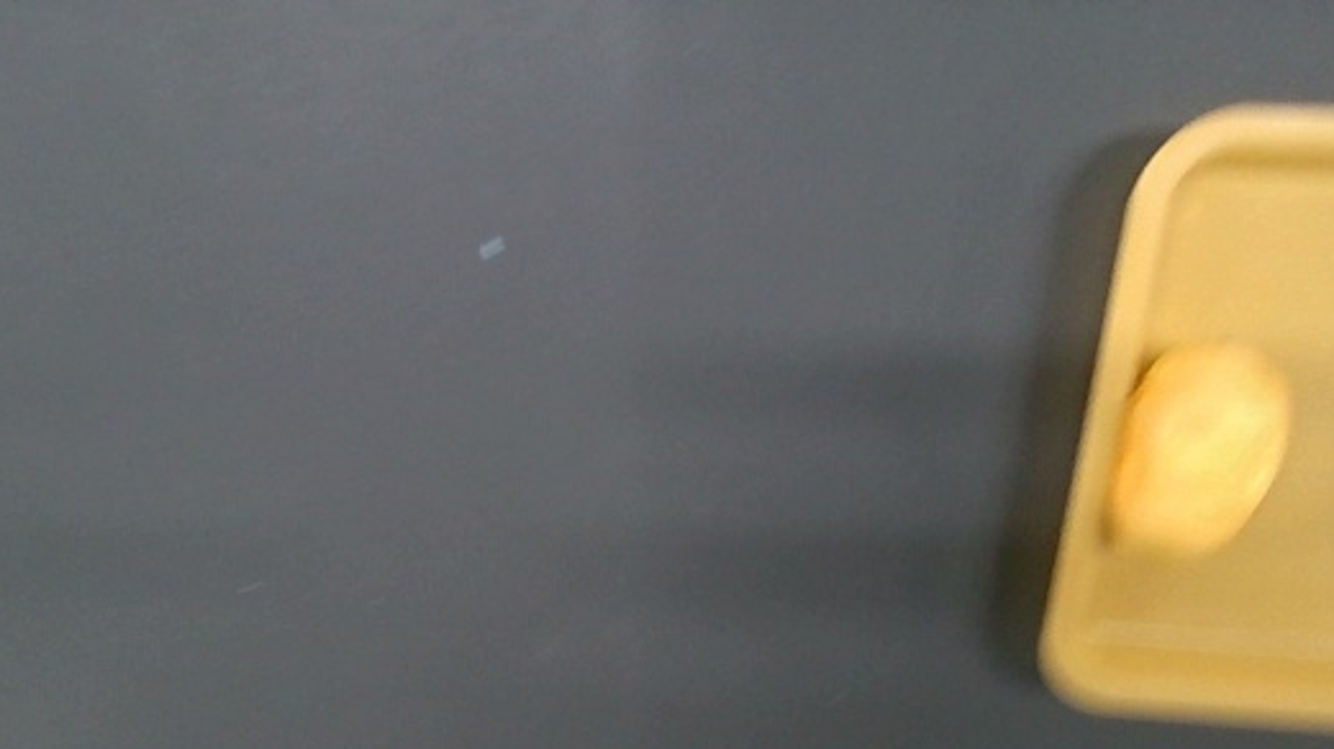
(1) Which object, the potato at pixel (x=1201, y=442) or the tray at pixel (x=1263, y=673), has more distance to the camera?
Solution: tray
